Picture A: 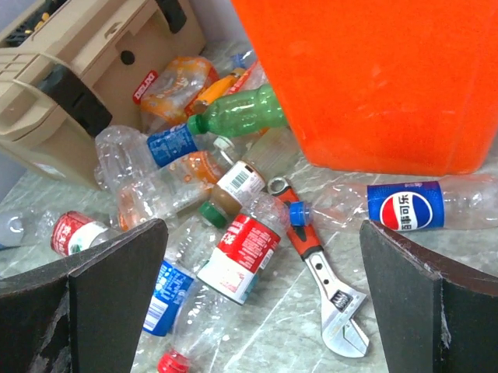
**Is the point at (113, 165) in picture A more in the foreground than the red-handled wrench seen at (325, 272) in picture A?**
No.

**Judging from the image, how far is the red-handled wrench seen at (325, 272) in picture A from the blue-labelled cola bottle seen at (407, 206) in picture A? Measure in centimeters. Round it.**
12

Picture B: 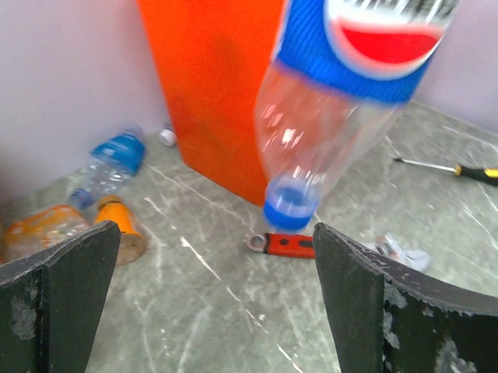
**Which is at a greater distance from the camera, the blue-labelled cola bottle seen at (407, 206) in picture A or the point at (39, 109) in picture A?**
point at (39, 109) in picture A

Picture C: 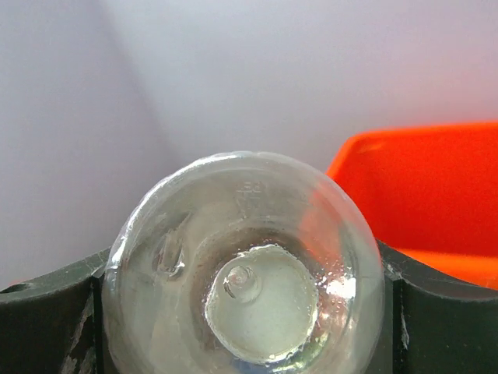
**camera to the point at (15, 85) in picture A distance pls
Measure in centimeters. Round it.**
47

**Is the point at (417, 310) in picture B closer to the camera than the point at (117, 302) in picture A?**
Yes.

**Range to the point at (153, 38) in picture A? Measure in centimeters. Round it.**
62

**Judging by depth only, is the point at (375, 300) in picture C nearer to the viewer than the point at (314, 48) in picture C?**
Yes.

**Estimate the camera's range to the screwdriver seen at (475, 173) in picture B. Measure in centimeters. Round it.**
59

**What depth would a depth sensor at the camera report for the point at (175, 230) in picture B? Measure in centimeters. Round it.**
53

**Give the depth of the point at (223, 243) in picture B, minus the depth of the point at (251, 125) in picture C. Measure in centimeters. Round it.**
-29

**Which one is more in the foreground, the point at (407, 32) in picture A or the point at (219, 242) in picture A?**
point at (407, 32) in picture A

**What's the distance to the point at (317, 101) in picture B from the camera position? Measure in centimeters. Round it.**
14

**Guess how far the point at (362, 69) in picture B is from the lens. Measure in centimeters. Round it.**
13

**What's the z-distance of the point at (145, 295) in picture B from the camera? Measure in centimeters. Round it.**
46

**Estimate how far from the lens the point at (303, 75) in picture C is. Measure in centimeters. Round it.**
66

